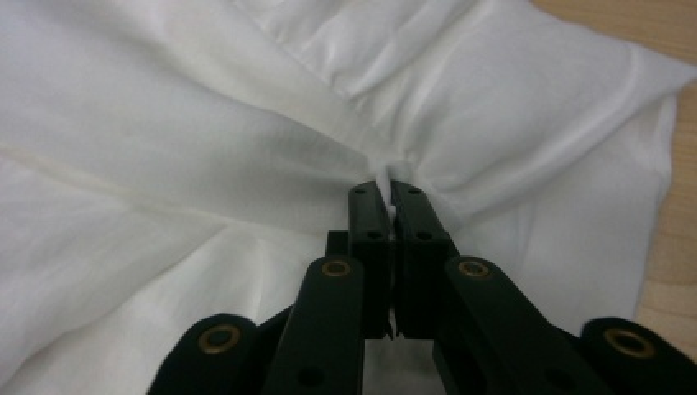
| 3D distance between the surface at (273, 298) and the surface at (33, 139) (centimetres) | 15 |
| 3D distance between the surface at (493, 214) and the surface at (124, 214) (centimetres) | 15 |
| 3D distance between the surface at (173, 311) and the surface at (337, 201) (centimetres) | 7 |
